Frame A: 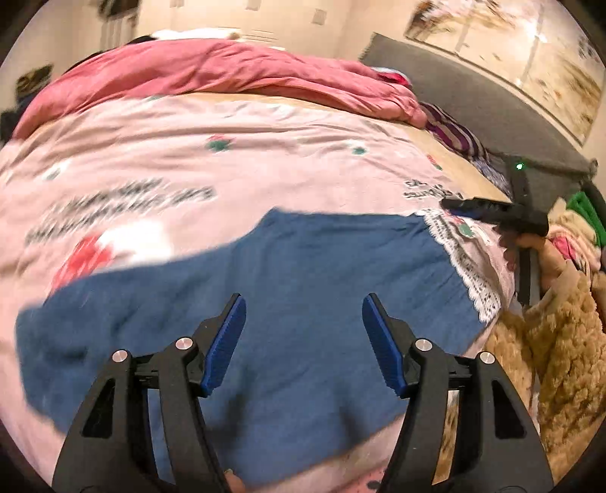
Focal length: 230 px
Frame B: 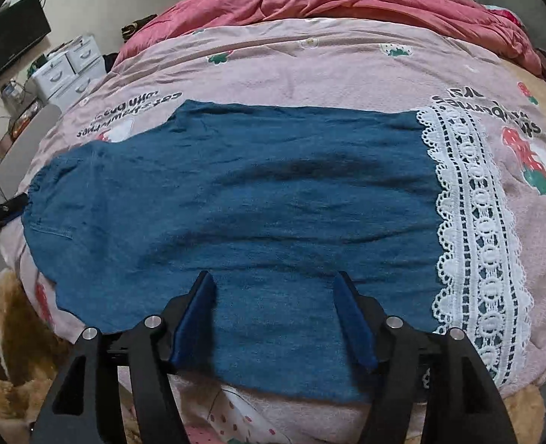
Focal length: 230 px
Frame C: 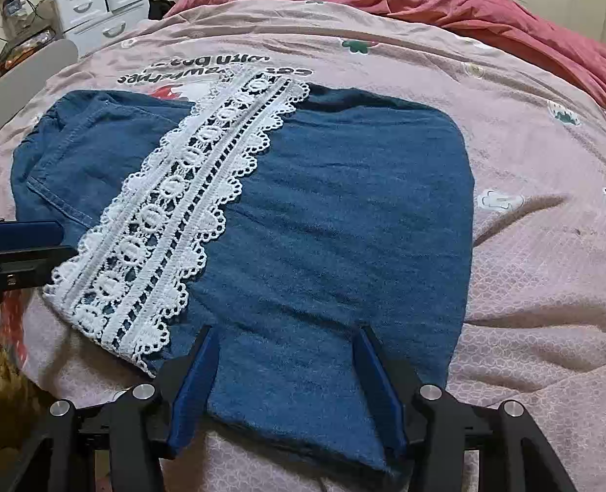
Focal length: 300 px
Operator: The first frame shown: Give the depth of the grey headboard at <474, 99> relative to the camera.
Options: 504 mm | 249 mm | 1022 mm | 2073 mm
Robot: 1022 mm
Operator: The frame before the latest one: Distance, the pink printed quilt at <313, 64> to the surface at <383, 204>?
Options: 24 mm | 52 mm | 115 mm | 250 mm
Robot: 250 mm
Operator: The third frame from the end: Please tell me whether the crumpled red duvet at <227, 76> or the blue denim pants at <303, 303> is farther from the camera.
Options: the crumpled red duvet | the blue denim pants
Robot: the crumpled red duvet
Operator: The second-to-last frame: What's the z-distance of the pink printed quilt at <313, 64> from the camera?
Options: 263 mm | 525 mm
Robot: 263 mm
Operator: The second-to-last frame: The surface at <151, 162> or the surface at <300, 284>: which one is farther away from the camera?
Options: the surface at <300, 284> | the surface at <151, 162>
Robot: the surface at <151, 162>
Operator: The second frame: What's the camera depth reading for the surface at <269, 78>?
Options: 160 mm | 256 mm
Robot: 256 mm
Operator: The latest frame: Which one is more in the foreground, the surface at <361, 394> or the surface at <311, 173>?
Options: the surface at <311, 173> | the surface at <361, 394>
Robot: the surface at <361, 394>
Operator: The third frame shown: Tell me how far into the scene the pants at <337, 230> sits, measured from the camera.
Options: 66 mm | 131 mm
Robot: 131 mm
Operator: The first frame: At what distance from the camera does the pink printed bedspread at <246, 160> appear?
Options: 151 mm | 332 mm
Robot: 332 mm
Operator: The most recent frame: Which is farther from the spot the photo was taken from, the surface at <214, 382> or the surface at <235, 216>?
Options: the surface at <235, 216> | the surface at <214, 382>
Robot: the surface at <235, 216>
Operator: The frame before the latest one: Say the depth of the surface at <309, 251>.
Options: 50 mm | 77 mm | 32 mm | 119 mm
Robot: 119 mm
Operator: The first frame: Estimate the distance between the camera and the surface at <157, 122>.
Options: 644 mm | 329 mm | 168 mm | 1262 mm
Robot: 329 mm
